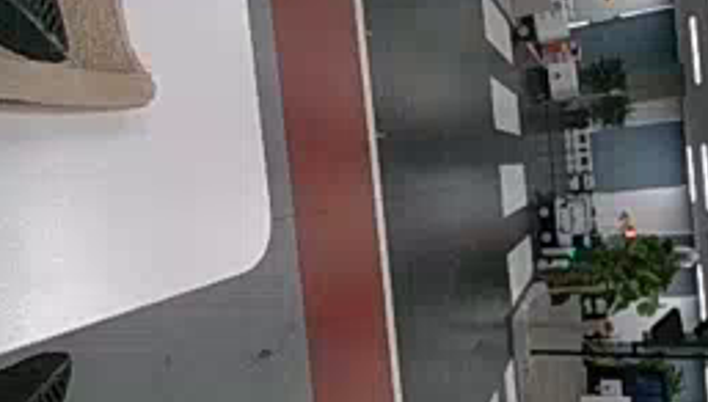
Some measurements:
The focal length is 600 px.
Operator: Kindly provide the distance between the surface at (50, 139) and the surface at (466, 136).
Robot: 4.98 m
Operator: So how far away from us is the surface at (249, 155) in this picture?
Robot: 0.40 m
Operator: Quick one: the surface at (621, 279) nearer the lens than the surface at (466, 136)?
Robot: No
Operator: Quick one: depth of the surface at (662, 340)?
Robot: 5.73 m
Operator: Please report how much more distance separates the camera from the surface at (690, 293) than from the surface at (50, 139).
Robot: 13.16 m
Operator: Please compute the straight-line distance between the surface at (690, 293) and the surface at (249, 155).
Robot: 15.03 m
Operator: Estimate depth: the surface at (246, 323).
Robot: 1.79 m
